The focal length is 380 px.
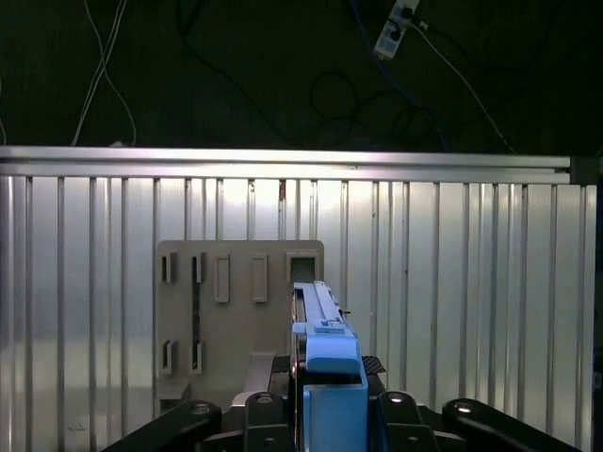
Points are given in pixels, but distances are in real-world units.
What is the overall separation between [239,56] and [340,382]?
4.490 ft

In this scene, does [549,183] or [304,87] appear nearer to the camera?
[549,183]

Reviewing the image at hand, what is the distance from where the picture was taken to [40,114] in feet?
4.194

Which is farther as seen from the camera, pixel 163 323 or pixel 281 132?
pixel 281 132

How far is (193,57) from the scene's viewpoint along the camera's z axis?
1.297 m

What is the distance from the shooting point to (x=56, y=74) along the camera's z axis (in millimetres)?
1281

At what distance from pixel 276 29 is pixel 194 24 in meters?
0.286

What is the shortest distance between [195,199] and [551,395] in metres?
0.536

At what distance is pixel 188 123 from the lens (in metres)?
1.303

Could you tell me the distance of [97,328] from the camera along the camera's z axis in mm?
470

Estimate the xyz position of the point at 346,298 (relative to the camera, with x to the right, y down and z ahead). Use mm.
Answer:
(61, 89, 484)

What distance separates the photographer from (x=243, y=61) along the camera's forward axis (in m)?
1.301

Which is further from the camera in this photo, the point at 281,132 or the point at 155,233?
the point at 281,132

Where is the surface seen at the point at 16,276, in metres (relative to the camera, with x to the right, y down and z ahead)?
(-0.355, 0.058, 0.464)

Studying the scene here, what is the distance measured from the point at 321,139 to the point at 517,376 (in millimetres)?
996

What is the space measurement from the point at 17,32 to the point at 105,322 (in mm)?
1344

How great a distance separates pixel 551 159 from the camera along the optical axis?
0.487 m

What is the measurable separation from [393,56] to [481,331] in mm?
1115

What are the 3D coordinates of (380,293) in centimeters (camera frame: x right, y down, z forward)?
(10.4, 8.2, 48.3)

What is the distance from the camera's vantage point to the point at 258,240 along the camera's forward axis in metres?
0.468

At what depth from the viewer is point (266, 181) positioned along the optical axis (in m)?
0.477
